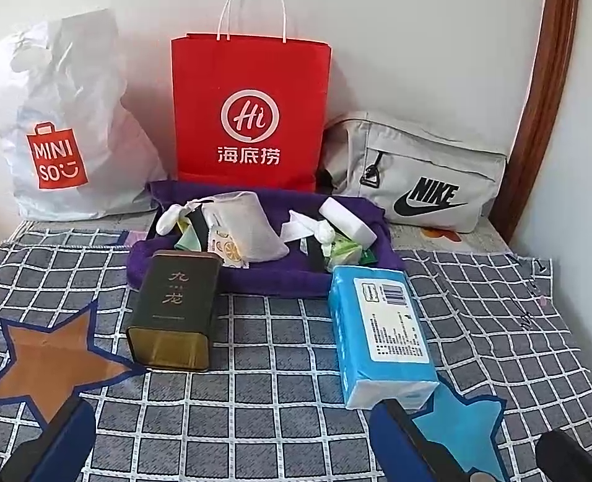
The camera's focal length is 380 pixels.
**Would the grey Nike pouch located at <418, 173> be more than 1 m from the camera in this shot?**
no

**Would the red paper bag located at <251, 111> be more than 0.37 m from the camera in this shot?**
yes

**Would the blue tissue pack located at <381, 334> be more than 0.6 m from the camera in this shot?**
no

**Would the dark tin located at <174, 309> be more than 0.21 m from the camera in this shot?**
yes

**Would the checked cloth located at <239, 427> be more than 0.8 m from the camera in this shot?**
no

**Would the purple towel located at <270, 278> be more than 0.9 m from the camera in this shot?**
no

